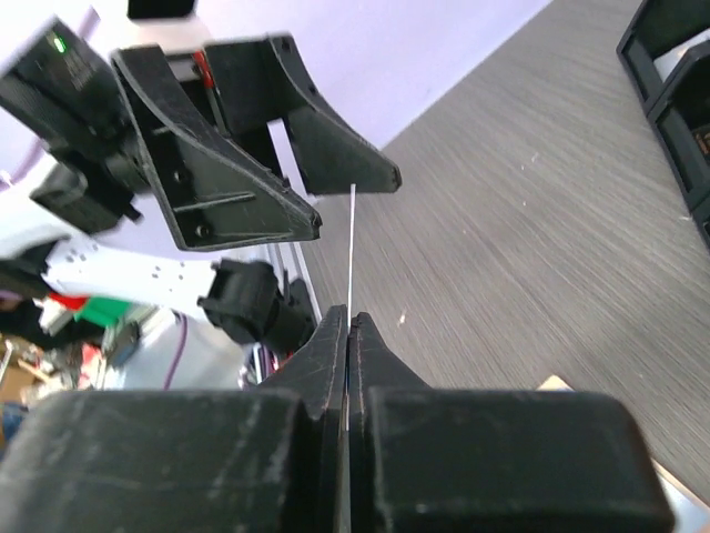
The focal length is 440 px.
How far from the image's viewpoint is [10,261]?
18.24 inches

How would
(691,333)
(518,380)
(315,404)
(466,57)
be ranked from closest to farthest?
(315,404) < (691,333) < (518,380) < (466,57)

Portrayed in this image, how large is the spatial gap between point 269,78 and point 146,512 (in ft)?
0.894

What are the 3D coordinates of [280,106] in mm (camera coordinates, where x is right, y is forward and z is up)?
(-47, 268, 99)

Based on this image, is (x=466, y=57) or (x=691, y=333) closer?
(x=691, y=333)

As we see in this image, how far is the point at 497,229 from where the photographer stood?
483mm

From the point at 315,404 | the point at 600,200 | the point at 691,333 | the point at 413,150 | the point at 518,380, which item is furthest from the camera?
the point at 413,150

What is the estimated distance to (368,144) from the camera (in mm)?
247

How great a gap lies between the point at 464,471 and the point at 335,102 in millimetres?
742

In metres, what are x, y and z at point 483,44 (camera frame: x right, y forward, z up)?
(0.202, 0.690, 0.354)

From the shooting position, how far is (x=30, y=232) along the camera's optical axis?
395 mm

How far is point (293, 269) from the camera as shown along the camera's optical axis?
0.685 m

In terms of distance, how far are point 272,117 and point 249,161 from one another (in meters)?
0.080

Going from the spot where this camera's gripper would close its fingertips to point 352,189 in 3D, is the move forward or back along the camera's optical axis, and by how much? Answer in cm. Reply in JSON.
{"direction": "forward", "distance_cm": 11.3}

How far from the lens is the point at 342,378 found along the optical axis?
0.289ft

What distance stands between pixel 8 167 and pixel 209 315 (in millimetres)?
425

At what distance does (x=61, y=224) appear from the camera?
369 mm

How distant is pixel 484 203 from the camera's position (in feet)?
1.687

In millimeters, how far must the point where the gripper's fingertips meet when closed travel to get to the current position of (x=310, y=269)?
519

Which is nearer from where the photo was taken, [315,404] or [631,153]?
[315,404]

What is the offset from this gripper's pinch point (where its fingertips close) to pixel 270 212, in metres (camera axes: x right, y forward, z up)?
(-0.038, 0.055, 0.043)

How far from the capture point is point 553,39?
1.933ft

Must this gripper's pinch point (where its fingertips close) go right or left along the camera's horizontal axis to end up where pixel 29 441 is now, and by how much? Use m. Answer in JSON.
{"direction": "left", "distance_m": 0.022}

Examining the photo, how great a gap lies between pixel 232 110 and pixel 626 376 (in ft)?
1.120

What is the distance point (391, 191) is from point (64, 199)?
253 mm

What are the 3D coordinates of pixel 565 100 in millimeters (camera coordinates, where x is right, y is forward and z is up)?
(251, 519, 199)

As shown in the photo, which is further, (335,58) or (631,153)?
(335,58)
